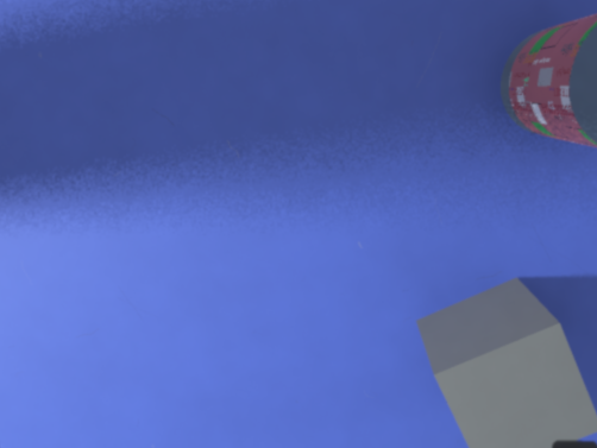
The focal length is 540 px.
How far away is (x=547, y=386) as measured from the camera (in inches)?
10.04

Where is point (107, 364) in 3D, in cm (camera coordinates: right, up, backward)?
(-11.9, -8.8, -34.3)

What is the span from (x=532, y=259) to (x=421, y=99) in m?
0.11

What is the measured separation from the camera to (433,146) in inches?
11.62

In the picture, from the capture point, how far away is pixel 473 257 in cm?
30.8

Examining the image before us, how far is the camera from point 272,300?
324 millimetres

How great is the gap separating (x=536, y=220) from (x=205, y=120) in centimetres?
19.6

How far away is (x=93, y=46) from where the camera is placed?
29.7 centimetres

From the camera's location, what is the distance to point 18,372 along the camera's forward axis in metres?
0.35

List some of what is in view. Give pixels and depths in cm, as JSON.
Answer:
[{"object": "cube", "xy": [507, 376], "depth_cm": 25.5}]

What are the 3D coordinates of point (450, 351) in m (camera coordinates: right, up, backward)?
(0.078, -0.065, -0.271)

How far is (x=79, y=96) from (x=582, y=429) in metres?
0.32

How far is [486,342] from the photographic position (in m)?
0.26

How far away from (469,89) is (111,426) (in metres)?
0.30

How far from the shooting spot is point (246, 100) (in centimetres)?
29.7
